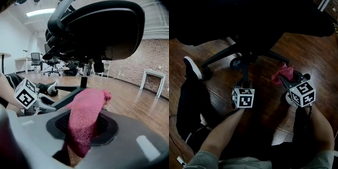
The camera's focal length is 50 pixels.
**how far point <122, 61> from point <108, 82>
Measure in metres.**
Roughly 1.93 meters

**how far point <89, 82> from point <120, 72>
Measure in metres.**
Roughly 2.47 meters

**how far point <70, 82> from point <50, 89>
Measure in metres.**
Roughly 0.61 meters

**Point <108, 82> or point <89, 82>: which one is nearer the camera?**
Point <89, 82>

**distance from camera to point <120, 72>? Measure in metres.**
Roughly 2.55 meters

